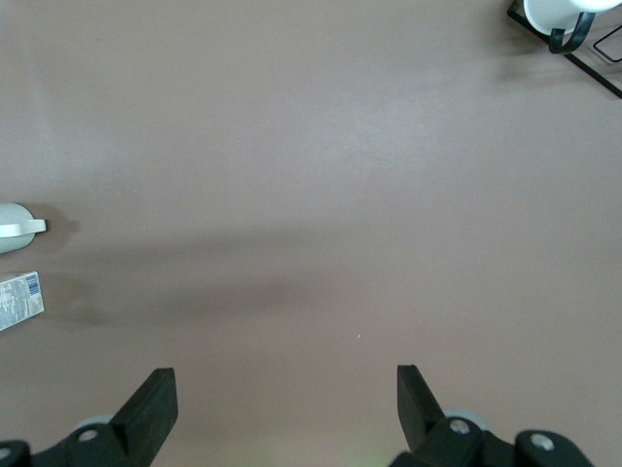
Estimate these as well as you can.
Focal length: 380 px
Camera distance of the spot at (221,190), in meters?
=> 0.603 m.
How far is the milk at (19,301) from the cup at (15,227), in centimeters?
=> 12.8 cm.
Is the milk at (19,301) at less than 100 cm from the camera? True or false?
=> True.
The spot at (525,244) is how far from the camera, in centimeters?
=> 60.2 cm.
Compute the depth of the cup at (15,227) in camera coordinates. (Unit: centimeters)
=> 54.2 cm.
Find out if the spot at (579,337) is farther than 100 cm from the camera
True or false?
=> False.
